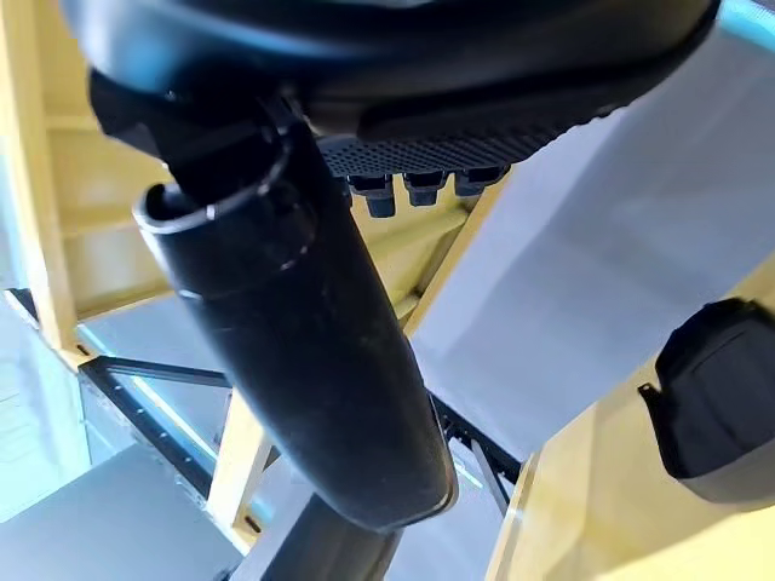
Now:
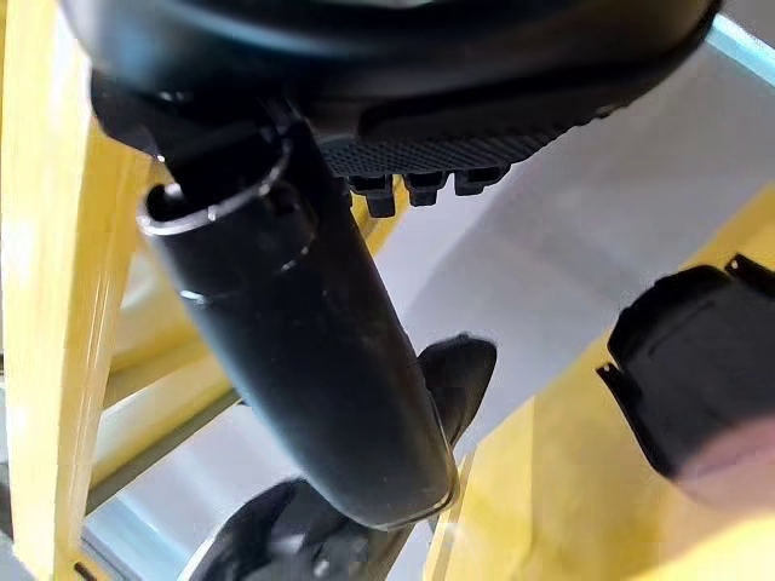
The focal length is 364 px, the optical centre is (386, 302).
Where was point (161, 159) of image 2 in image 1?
on the gripper
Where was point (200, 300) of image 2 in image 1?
on the gripper
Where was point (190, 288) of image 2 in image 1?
on the gripper
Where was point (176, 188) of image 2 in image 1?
on the gripper
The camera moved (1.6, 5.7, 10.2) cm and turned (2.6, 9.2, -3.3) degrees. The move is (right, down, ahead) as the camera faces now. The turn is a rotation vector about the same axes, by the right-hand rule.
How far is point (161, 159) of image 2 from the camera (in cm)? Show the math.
Match in image 1: it moves with the camera, so can't triangulate
Depth ≈ 5.1 cm
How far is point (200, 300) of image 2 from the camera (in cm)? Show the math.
Match in image 1: it moves with the camera, so can't triangulate
Depth ≈ 5.6 cm
